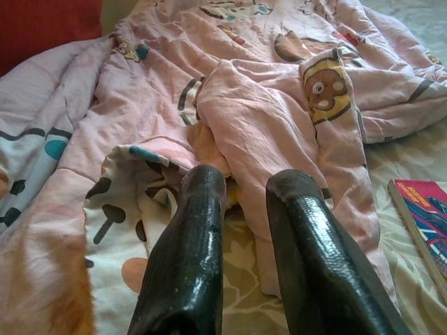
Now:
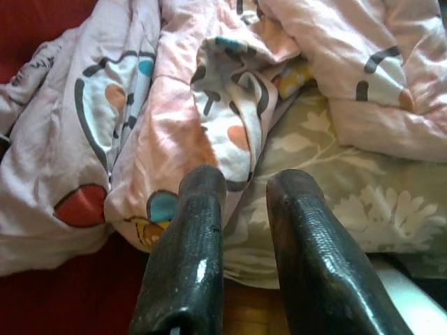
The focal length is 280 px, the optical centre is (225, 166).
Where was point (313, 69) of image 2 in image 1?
[241, 198]
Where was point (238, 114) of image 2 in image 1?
[144, 240]
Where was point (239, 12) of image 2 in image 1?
[180, 108]
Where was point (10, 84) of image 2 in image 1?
out of view
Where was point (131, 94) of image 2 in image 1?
[21, 181]
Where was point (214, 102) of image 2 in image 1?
[113, 224]
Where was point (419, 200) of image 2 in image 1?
out of view
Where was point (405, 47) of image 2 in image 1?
[335, 191]
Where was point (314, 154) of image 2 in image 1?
[232, 301]
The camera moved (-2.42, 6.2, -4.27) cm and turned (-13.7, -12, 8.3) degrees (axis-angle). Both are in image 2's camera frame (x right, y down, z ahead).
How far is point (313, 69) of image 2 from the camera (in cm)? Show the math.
Same point in image 1: (241, 198)
Lens distortion: small
With the camera's turn undone = (241, 198) rotated by (13.7, 12, -8.3) degrees = (301, 123)
Parallax in y = 123 - 69 = 54 px
Pixels from centre = 123 - 166 = -43 px
Depth = (focal length × move down - pixels from centre × move ahead) / parallax = (280 × 6.2 - (-43) × (-4.27)) / 54 = (1736 - 183.61) / 54 = 1552.39 / 54 = 28.7 cm
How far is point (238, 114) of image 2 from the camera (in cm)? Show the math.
Same point in image 1: (144, 240)
Lens distortion: small
With the camera's turn undone = (144, 240) rotated by (13.7, 12, -8.3) degrees = (212, 176)
Parallax in y = 176 - 114 = 62 px
Pixels from centre = 176 - 166 = 10 px
Depth = (focal length × move down - pixels from centre × move ahead) / parallax = (280 × 6.2 - 10 × (-4.27)) / 62 = (1736 - (-42.7)) / 62 = 1778.7 / 62 = 28.7 cm
